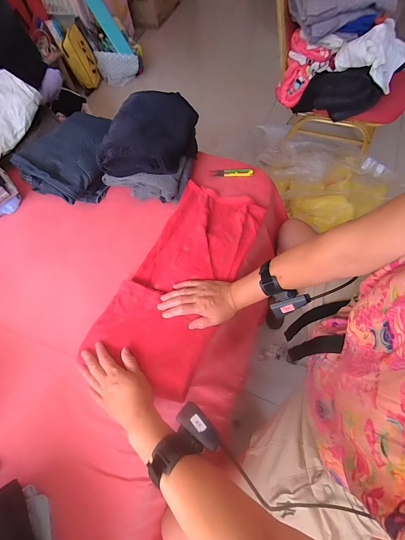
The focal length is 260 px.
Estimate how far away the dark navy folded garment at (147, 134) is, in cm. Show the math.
Opposite edges: (97, 151), (197, 151)
Real span ≈ 25.2 cm
Span in pixels = 197 - 97 = 100 px
Depth = focal length * real span / span in pixels = 260 * 25.2 / 100 = 65.5 cm
